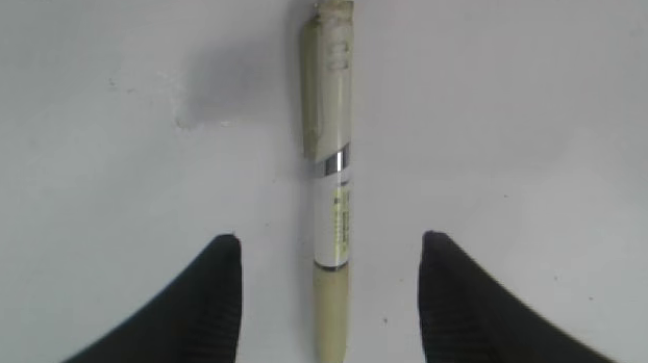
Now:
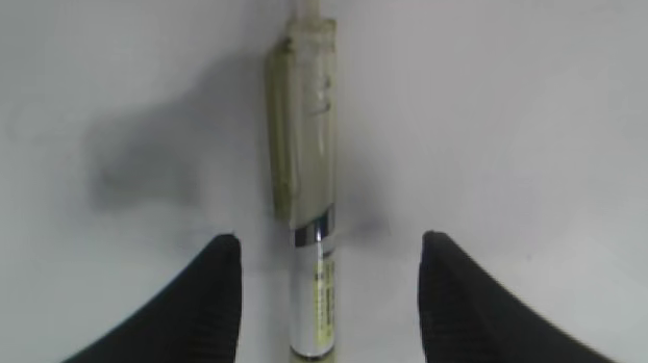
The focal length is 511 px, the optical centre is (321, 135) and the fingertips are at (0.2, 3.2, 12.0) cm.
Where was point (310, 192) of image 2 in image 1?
[332, 133]
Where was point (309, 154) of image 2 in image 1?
[331, 102]
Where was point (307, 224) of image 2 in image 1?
[329, 158]
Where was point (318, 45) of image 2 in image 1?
[339, 19]
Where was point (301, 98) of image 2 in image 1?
[326, 59]
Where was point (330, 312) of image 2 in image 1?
[346, 232]
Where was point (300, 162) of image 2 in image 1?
[324, 108]
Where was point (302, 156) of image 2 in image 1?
[325, 104]
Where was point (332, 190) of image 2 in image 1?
[349, 132]
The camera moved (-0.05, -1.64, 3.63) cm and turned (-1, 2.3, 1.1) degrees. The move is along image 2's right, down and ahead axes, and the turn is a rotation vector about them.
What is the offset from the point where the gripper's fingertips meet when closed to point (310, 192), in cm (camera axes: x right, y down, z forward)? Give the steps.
In image 1: (332, 133)
Lens distortion: small
Without the rotation = (332, 133) rotated by (1, -2.3, -1.1) degrees = (311, 124)
Parallax in y = 124 − 192 = -68 px
Pixels from centre = 124 − 135 = -11 px
Depth = (focal length × move down − pixels from centre × move ahead) ÷ parallax = (511 × (-1.64) − (-11) × 3.63) ÷ (-68) = (-838.04 − (-39.93)) ÷ (-68) = -798.11 ÷ (-68) = 11.7 cm
Right of the camera = (x − centre x) × depth ÷ focal length = (310 − 321) × 11.7 ÷ 511 = -0.3 cm
Down from the camera = (y − centre y) × depth ÷ focal length = (192 − 135) × 11.7 ÷ 511 = 1.3 cm
Offset = (right, down, depth) − fingertips = (-0.3, 1.3, 11.7) − (0.2, 3.2, 12.0) = (-0.5, -1.9, -0.3) cm
Between the fingers? no
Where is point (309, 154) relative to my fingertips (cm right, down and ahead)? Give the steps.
In image 1: (331, 102)
Lens distortion: small
Without the rotation = (331, 102) rotated by (1, -2.3, -1.1) degrees = (310, 93)
Parallax in y = 93 − 154 = -61 px
Pixels from centre = 93 − 135 = -42 px
Depth = (focal length × move down − pixels from centre × move ahead) ÷ parallax = (511 × (-1.64) − (-42) × 3.63) ÷ (-61) = (-838.04 − (-152.46)) ÷ (-61) = -685.58 ÷ (-61) = 11.2 cm
Right of the camera = (x − centre x) × depth ÷ focal length = (309 − 321) × 11.2 ÷ 511 = -0.3 cm
Down from the camera = (y − centre y) × depth ÷ focal length = (154 − 135) × 11.2 ÷ 511 = 0.4 cm
Offset = (right, down, depth) − fingertips = (-0.3, 0.4, 11.2) − (0.2, 3.2, 12.0) = (-0.5, -2.8, -0.8) cm
Between the fingers? no
